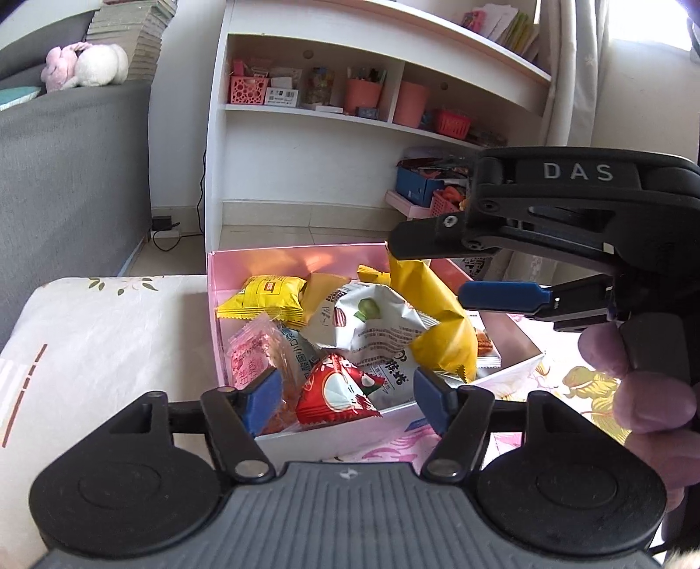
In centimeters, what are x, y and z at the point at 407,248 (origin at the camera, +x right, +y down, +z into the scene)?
(2.5, -2.0, 13.1)

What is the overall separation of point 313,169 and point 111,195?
2.292 feet

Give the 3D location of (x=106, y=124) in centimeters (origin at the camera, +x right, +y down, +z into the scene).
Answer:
(-50.6, -36.3, 47.3)

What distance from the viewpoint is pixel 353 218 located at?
4.062 feet

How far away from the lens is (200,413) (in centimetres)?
8.7

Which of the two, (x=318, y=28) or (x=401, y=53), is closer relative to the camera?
(x=318, y=28)

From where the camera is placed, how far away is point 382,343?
0.688 feet

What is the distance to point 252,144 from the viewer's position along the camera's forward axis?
96.8 centimetres

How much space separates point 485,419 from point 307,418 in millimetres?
96

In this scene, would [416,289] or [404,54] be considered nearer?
[416,289]

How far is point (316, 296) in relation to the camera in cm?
27.8

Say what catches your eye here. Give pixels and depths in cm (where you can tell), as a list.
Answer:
- pink box [219,280]
- white shelf [315,114]: 80.6 cm

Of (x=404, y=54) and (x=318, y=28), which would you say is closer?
(x=318, y=28)

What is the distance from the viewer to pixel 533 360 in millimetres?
230

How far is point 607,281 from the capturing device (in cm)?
12.1

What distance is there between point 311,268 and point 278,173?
862 mm

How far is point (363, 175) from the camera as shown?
3.777 feet

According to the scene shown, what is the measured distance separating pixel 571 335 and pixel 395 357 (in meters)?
0.296
